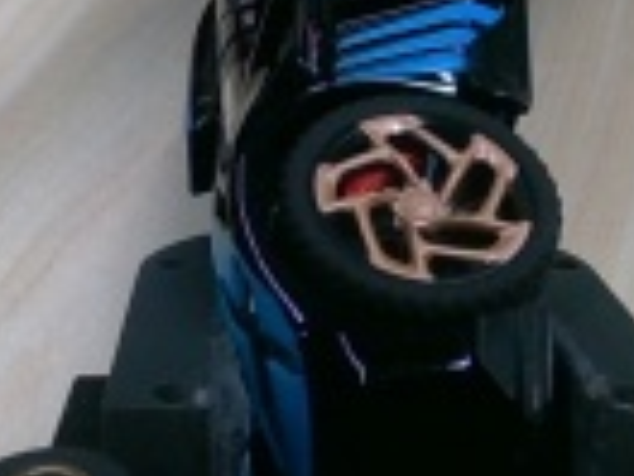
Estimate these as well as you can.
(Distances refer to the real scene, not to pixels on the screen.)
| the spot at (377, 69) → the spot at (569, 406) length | 2.8cm. |
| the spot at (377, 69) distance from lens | 7.8cm. |
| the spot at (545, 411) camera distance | 7.8cm. |
